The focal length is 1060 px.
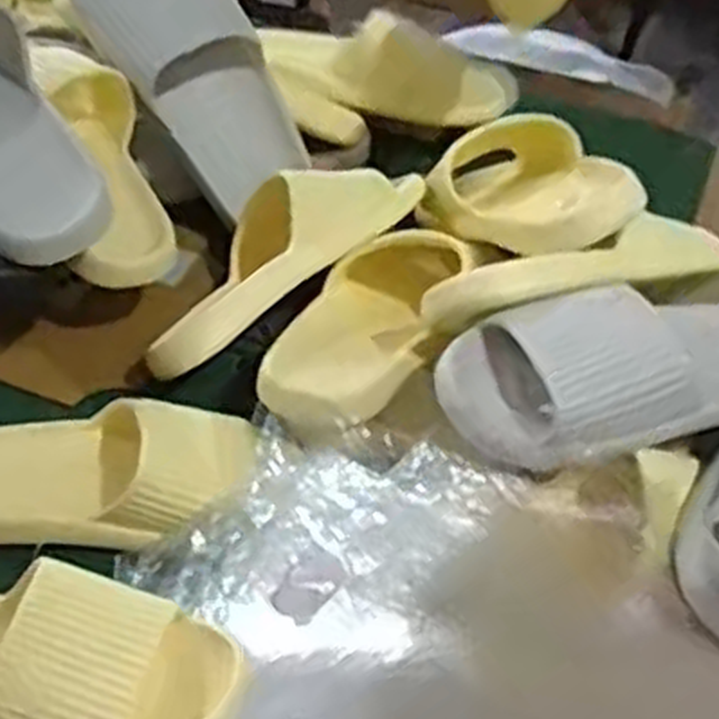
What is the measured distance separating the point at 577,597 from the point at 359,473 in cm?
14.4

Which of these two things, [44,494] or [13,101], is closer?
[44,494]

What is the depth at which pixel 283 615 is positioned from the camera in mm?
568

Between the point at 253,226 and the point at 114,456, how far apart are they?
0.189 metres

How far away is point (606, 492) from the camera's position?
0.619 m

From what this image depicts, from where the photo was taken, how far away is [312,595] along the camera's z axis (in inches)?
22.47

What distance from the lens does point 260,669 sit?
0.542 meters

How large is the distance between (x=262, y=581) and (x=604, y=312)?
0.259 meters

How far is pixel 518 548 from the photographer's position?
609mm

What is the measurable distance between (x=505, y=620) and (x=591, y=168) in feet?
0.989

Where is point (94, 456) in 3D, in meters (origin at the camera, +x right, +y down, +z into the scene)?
(-0.165, 0.060, 0.642)

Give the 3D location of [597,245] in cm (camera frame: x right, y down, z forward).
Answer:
(14.2, -6.7, 67.4)

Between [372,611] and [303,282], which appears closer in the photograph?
[372,611]

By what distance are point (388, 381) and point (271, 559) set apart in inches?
6.09

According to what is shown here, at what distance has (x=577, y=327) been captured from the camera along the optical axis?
646mm

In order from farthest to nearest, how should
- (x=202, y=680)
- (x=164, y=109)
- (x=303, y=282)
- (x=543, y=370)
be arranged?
(x=164, y=109) > (x=303, y=282) > (x=543, y=370) > (x=202, y=680)

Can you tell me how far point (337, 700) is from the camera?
557 millimetres

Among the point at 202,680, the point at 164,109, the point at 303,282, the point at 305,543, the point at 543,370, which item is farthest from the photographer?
the point at 164,109

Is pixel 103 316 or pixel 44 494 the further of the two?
pixel 103 316

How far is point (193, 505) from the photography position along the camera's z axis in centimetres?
59.4

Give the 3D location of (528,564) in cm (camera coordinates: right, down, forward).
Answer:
(9.7, 11.8, 61.1)

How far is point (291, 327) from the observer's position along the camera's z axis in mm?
708

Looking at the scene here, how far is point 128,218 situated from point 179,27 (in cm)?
17.8
